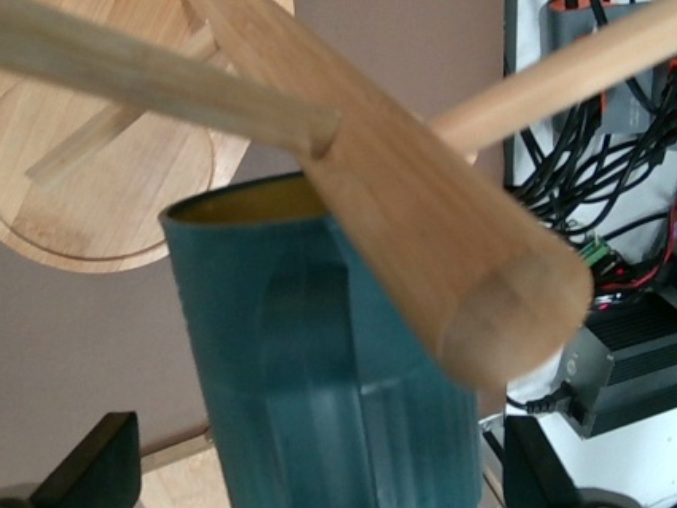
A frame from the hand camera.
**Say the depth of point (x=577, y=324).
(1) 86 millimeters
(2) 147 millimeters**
1

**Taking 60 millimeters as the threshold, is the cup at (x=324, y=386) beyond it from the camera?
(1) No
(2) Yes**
2

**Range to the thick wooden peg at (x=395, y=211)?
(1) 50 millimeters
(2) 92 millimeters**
2

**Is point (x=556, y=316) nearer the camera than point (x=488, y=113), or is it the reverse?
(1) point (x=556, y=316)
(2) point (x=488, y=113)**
1

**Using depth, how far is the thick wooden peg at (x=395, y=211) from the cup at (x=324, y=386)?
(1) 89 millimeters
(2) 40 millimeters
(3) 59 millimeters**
2

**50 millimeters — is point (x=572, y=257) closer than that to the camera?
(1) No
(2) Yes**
1

